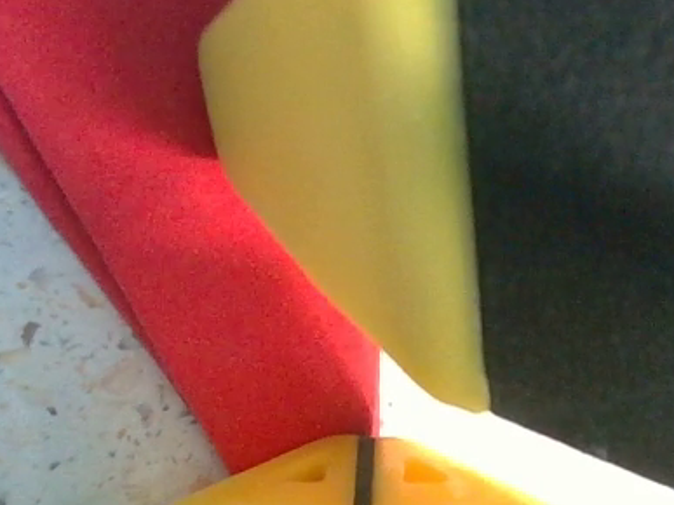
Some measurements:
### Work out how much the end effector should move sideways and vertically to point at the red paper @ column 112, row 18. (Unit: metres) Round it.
Approximately 0.02 m left and 0.06 m up.

